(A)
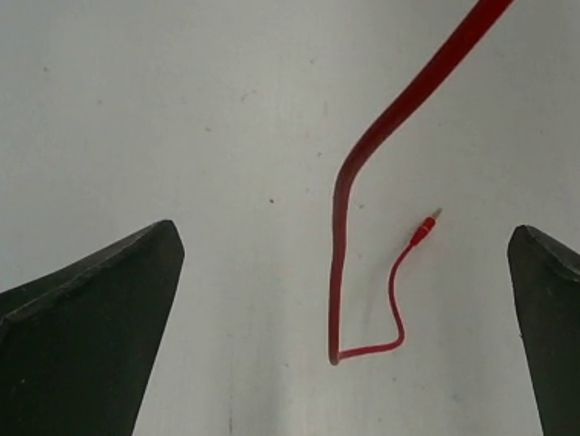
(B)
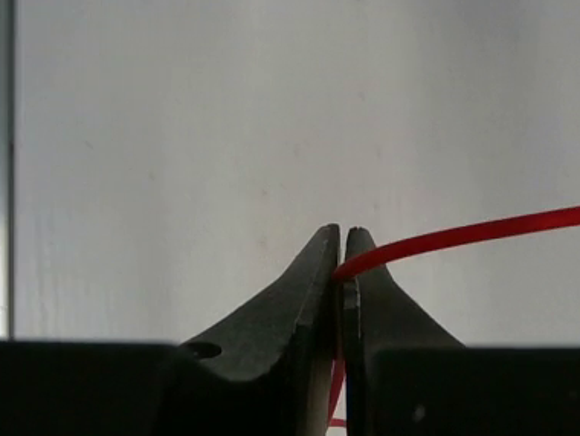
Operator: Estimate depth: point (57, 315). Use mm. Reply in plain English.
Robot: Its depth is about 341 millimetres.
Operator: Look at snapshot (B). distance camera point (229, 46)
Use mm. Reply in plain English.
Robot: Roughly 368 millimetres from the viewpoint.
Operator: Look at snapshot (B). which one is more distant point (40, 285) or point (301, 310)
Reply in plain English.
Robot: Point (40, 285) is the more distant one.
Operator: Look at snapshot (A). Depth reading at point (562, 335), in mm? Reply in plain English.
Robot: I'd estimate 111 millimetres.
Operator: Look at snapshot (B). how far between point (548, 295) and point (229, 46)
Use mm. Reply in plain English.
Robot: ~270 millimetres
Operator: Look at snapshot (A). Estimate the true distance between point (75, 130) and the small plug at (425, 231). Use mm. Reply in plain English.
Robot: They're about 220 millimetres apart.
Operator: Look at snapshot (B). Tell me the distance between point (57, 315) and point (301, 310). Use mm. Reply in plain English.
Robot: That's roughly 280 millimetres.
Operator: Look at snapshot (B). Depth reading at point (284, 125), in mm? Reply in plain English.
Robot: That's 372 millimetres.
